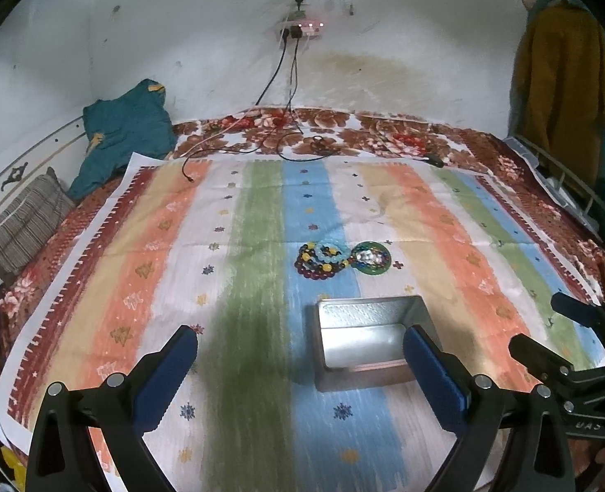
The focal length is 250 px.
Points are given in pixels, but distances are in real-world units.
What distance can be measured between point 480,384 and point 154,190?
748 mm

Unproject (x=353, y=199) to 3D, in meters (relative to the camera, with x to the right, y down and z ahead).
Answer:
(0.120, -0.109, 0.583)

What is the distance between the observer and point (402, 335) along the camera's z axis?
0.32 metres

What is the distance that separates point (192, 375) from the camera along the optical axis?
26.3 centimetres

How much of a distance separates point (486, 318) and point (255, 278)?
1.310ft

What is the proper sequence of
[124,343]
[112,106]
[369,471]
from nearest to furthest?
1. [369,471]
2. [124,343]
3. [112,106]

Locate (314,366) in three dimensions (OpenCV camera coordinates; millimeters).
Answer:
(15, 148, 289)

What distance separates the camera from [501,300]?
0.36m

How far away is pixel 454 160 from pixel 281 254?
840mm

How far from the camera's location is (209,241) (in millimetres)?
456

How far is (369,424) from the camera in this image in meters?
0.23

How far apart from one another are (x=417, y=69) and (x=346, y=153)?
588 mm

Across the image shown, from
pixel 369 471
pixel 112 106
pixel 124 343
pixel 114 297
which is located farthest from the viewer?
pixel 112 106

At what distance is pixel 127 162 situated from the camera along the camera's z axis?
659 millimetres

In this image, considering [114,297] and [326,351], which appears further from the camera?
[114,297]

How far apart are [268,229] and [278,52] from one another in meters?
0.80

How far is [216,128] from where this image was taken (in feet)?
2.88

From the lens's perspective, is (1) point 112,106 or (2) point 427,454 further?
(1) point 112,106

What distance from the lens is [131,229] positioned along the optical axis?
481mm

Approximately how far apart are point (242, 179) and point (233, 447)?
0.59 metres

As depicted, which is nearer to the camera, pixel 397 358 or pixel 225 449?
pixel 225 449

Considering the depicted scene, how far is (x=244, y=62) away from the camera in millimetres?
810

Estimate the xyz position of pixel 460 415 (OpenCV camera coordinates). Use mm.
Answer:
(48, 50, 53)
